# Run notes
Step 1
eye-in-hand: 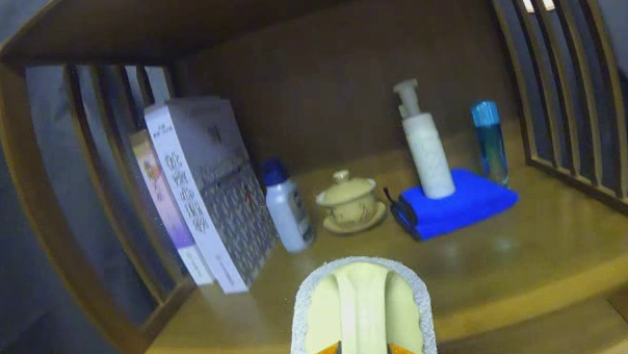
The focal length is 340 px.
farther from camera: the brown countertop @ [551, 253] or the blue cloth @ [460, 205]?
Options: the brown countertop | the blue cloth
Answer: the blue cloth
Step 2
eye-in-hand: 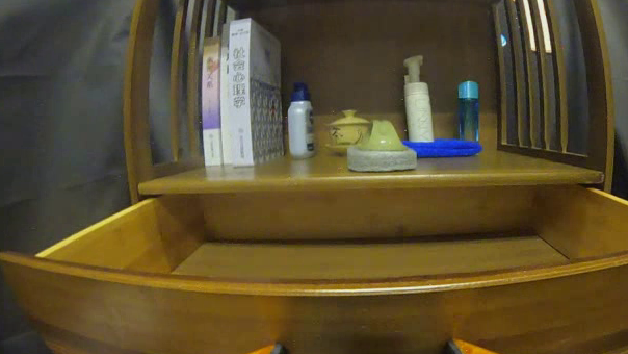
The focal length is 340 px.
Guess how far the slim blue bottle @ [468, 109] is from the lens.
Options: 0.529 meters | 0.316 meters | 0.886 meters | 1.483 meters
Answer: 0.529 meters
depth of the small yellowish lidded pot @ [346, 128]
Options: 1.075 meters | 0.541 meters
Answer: 0.541 meters
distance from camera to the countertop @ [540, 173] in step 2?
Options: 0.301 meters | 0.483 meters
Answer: 0.301 meters
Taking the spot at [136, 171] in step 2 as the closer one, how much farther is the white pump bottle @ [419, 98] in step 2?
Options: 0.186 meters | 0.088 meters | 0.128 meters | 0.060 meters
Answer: 0.186 meters
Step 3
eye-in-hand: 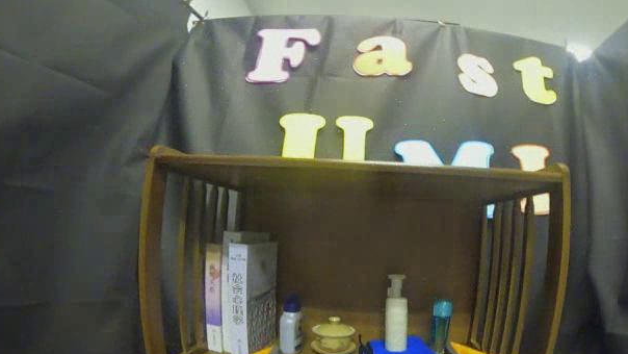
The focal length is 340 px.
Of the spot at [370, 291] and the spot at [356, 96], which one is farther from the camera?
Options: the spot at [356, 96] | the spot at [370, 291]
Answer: the spot at [356, 96]
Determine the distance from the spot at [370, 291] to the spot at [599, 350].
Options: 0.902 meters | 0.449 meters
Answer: 0.902 meters
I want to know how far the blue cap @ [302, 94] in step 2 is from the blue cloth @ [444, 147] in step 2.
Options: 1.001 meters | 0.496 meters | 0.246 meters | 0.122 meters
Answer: 0.246 meters
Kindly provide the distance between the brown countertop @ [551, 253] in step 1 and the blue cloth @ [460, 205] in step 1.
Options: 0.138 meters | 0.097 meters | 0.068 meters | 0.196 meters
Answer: 0.138 meters
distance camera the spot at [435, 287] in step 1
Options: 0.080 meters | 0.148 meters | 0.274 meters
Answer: 0.274 meters
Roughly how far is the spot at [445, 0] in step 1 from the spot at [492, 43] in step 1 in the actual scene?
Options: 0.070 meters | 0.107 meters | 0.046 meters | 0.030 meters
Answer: 0.107 meters
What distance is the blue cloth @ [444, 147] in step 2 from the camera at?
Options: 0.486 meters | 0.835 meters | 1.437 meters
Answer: 0.486 meters
